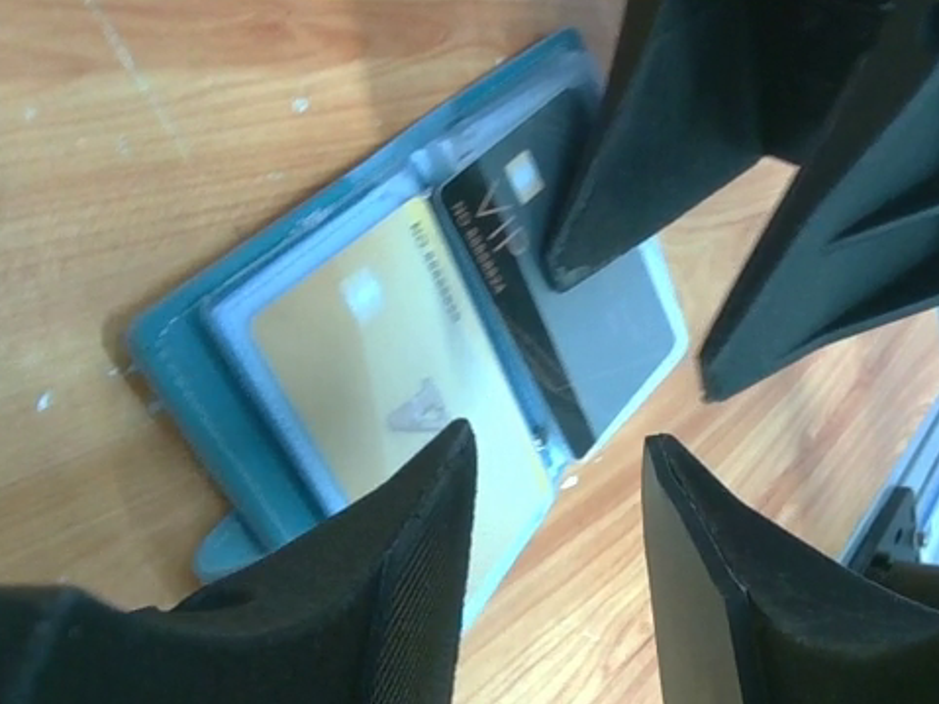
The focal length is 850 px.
> Where would the teal card holder seen at [185, 375] land, top or bottom, once the image is given a quarter-turn clockwise?
top
> If a sheet were pulled sideways across the picture so it covered the gold card seen at [365, 353] before the black card seen at [510, 244], which side would it come from, right or left?
left
> Ranking the objects by how close they appear to the image's bottom edge, closest first, does the black card seen at [510, 244] rank above the gold card seen at [365, 353]?
no
> Viewed from the camera, which direction does the black card seen at [510, 244] move if it trades places with the gold card seen at [365, 353]: left or right?
left
